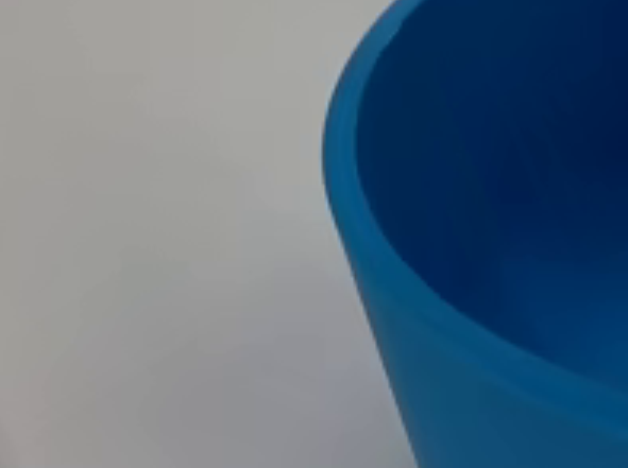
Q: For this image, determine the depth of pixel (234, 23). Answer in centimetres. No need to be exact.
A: approx. 44 centimetres
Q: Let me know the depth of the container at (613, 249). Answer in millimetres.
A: approx. 257 millimetres
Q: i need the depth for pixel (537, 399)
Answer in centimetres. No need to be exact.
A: approx. 13 centimetres
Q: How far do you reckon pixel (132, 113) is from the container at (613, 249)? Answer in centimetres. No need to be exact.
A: approx. 22 centimetres
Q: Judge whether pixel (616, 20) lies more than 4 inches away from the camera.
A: yes
